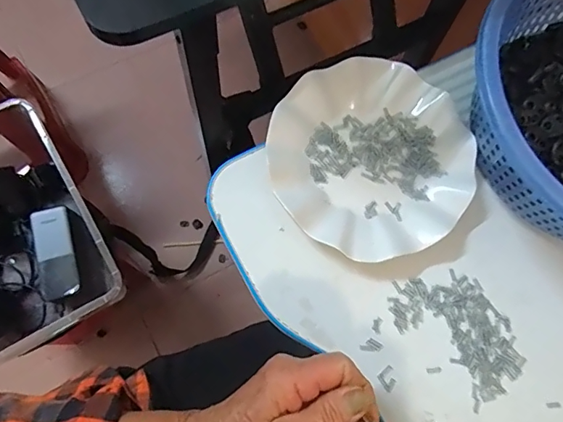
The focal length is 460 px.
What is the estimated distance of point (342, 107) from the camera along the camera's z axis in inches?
17.34

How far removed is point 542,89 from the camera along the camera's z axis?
0.401 metres

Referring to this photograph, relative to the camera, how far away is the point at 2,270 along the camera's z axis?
0.694 metres

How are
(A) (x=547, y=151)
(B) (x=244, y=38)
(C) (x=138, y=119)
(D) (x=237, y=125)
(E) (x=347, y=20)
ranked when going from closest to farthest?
(A) (x=547, y=151)
(B) (x=244, y=38)
(D) (x=237, y=125)
(E) (x=347, y=20)
(C) (x=138, y=119)

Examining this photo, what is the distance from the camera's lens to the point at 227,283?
1066 mm

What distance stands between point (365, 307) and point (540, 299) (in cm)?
15.4

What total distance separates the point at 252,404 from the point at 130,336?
2.675 ft

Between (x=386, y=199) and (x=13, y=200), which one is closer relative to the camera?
(x=386, y=199)

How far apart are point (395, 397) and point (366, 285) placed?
9.3 centimetres

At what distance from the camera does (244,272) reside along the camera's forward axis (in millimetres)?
397

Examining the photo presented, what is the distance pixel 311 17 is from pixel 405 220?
0.693 metres

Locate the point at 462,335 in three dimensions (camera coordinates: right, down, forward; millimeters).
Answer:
(155, 107, 392)

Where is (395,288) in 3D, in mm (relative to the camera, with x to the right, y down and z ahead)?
(99, 67, 399)

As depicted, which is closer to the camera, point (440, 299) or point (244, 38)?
point (440, 299)

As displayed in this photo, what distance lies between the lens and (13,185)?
69.1 cm

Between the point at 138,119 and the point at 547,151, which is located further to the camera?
the point at 138,119

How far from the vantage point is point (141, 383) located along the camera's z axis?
0.461m

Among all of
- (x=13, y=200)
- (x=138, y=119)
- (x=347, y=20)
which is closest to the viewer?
(x=13, y=200)

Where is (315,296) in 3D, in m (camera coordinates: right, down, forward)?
(0.029, 0.073, 0.390)

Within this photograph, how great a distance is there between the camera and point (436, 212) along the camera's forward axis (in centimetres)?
40.8

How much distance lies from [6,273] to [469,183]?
2.162 ft

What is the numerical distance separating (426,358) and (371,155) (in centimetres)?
18.6

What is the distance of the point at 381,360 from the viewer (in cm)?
38.3
